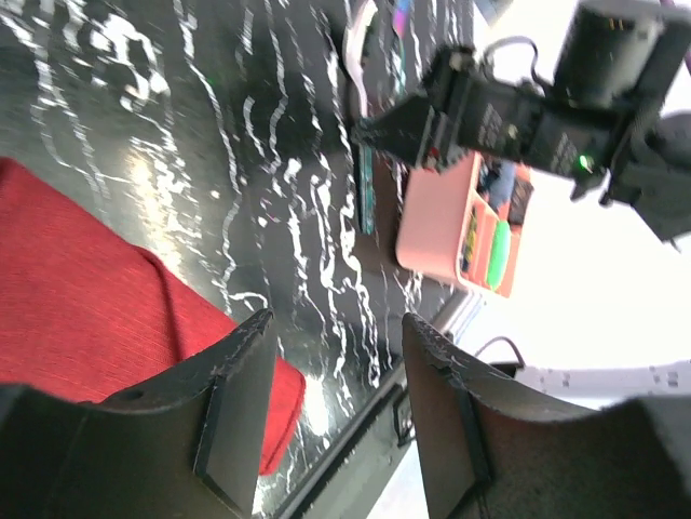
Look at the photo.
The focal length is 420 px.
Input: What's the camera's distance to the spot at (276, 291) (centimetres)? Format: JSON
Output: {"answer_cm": 34.7}
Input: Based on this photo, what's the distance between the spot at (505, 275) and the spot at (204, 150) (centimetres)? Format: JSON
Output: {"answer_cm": 54.5}
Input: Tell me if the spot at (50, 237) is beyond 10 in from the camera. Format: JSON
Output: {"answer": false}
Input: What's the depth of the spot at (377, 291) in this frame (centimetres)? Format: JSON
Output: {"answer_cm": 49.1}
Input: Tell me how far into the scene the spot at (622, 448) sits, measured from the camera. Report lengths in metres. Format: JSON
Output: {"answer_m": 0.036}
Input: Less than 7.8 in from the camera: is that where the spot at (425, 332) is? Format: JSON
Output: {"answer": true}
